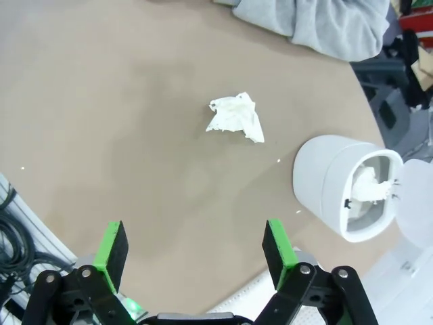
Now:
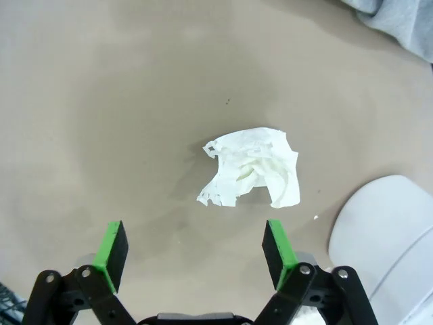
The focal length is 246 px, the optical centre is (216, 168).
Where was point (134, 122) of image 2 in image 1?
[174, 92]
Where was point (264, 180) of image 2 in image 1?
[241, 122]
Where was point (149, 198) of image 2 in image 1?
[177, 136]
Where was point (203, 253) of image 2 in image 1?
[207, 181]
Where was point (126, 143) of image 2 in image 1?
[169, 103]
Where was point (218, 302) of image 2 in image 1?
[217, 235]
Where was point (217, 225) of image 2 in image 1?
[216, 158]
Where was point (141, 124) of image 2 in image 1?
[177, 94]
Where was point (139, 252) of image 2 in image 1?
[166, 179]
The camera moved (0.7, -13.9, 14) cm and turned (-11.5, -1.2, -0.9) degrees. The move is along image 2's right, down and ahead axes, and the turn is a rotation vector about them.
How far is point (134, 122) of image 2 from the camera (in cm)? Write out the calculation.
Match in image 1: (174, 92)
Lens distortion: too large to triangulate
Depth ≈ 16.5 cm
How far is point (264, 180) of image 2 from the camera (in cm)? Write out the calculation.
Match in image 1: (241, 122)
Lens distortion: small
Corrected for the turn = (241, 122) rotated by (11.5, 1.2, 0.9) degrees = (249, 68)
Disparity in y = 68 − 180 = -112 px
Pixels from centre = 68 − 168 = -100 px
Depth = (focal length × move down − pixels from centre × move ahead) / disparity = (246 × (-13.9) − (-100) × 14) / (-112) = (-3419.4 − (-1400)) / (-112) = -2019.4 / (-112) = 18.0 cm
